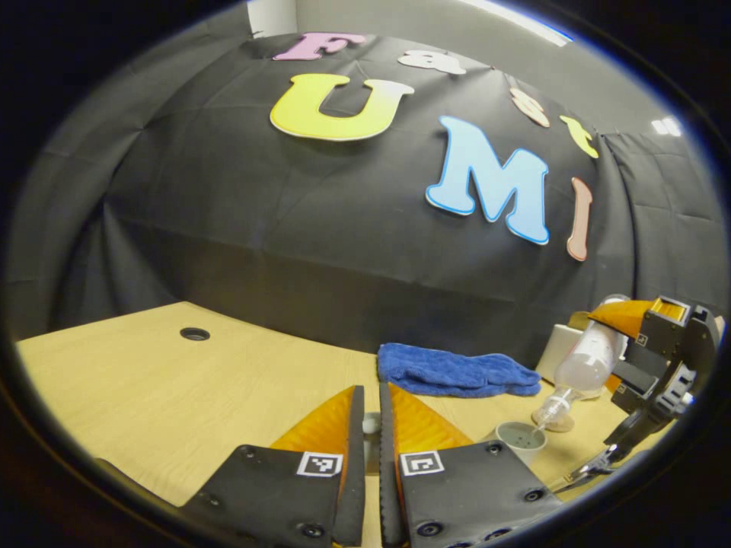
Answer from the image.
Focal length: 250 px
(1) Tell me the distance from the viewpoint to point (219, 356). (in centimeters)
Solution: About 31.3 centimeters from the camera.
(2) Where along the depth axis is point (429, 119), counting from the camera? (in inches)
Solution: Looks like 20.5 inches.
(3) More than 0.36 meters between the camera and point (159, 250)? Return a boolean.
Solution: True
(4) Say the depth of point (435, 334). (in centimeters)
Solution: About 54.3 centimeters from the camera.
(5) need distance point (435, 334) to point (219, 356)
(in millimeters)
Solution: About 459 millimeters, straight-line.
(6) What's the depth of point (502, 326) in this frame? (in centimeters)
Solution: About 55.3 centimeters.
